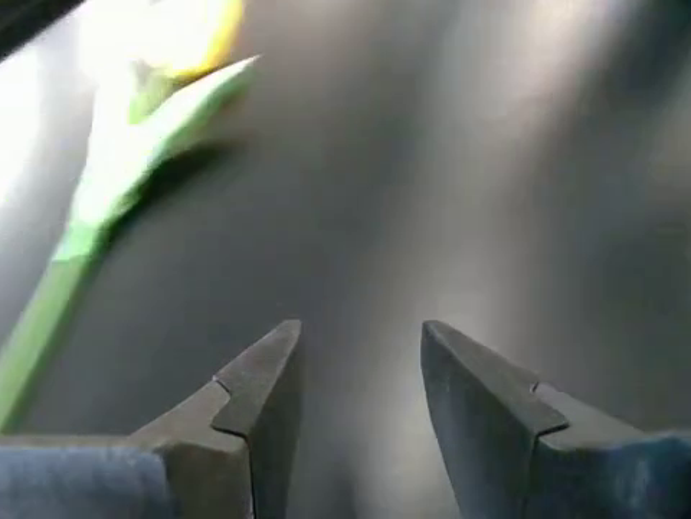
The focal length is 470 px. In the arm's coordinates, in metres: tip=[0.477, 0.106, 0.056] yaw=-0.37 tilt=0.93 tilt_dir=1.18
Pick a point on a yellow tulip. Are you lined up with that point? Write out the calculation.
Yellow tulip: pixel (189, 29)
Going straight down, the gripper lands at: (352, 415)
Gap right in the picture ≈ -0.074 m
Gap up in the picture ≈ 0.170 m
Picture right, in the arm's axes = (cos(yaw), sin(yaw)) = (cos(-0.37), sin(-0.37)) = (0.932, -0.362)
Picture up, in the arm's axes = (-sin(yaw), cos(yaw)) = (0.362, 0.932)
Move = gap right × picture right + gap up × picture up = -0.074 × (0.932, -0.362) + 0.170 × (0.362, 0.932) = (-0.007, 0.185) m
Goal = tip + move = (0.477, 0.106) + (-0.007, 0.185) = (0.470, 0.291) m
Length of the move = √((-0.007)² + 0.185²) = 0.185 m
Lined up (within 0.02 m)? 0.185 ≥ 0.02, so no
